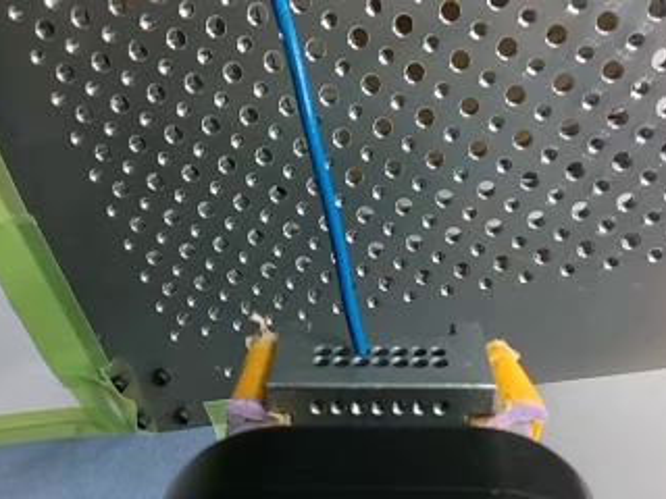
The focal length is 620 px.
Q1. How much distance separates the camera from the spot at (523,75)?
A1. About 25.8 centimetres from the camera.

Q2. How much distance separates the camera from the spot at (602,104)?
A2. About 25.6 centimetres from the camera.

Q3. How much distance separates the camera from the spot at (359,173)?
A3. About 29.7 centimetres from the camera.

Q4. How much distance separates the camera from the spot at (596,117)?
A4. About 25.9 centimetres from the camera.

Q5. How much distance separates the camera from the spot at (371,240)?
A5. About 30.6 centimetres from the camera.

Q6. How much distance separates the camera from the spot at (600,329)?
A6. About 30.2 centimetres from the camera.

